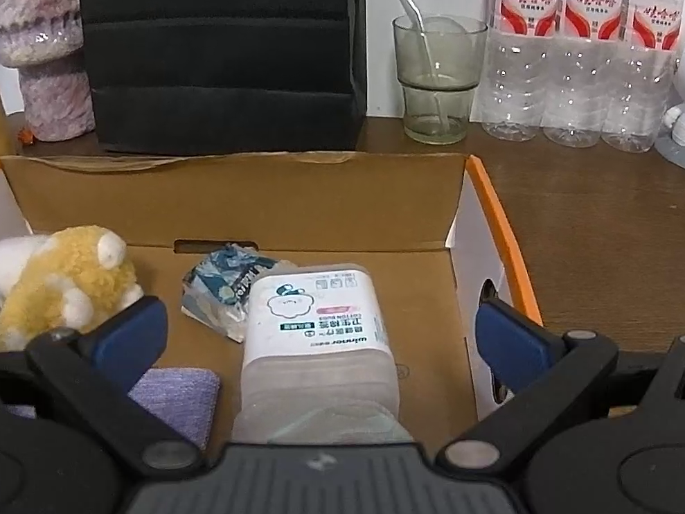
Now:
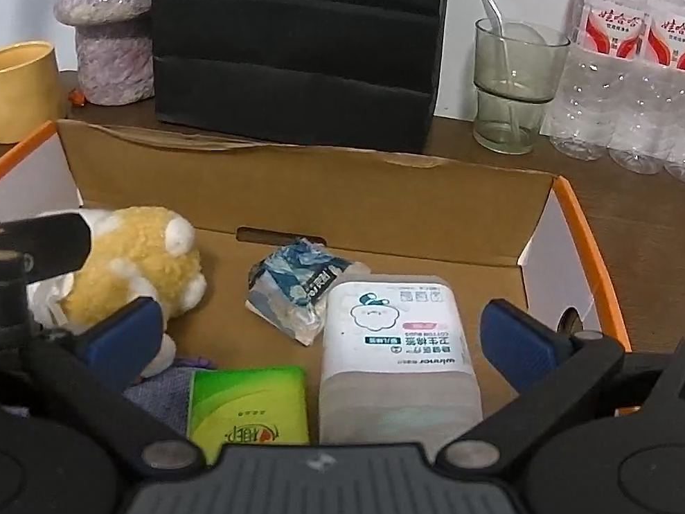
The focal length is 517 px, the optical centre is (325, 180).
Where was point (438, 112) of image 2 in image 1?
[370, 113]
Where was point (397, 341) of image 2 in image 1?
[310, 325]
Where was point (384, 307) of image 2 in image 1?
[299, 296]
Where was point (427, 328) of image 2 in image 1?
[340, 311]
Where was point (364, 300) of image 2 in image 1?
[281, 291]
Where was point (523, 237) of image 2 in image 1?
[446, 220]
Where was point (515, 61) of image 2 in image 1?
[437, 53]
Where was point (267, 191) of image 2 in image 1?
[194, 202]
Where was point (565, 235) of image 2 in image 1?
[478, 212]
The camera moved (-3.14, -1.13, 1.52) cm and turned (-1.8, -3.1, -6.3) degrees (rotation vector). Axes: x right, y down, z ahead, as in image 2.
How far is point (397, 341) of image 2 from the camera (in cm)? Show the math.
Match in image 1: (310, 325)
Lens distortion: small
With the camera's turn undone = (310, 325) rotated by (1.8, 3.1, 6.3) degrees = (323, 307)
Parallax in x = 323 - 397 = -74 px
Pixels from centre = 323 - 325 = -2 px
Depth = (focal length * move right - pixels from centre * move ahead) / parallax = (517 * (-3.14) - (-2) * 1.52) / (-74) = (-1623.38 - (-3.04)) / (-74) = -1620.34 / (-74) = 21.9 cm
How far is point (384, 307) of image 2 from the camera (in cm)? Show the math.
Match in image 1: (299, 296)
Lens distortion: small
With the camera's turn undone = (299, 296) rotated by (1.8, 3.1, 6.3) degrees = (315, 277)
Parallax in x = 315 - 384 = -69 px
Pixels from centre = 315 - 325 = -10 px
Depth = (focal length * move right - pixels from centre * move ahead) / parallax = (517 * (-3.14) - (-10) * 1.52) / (-69) = (-1623.38 - (-15.2)) / (-69) = -1608.18 / (-69) = 23.3 cm
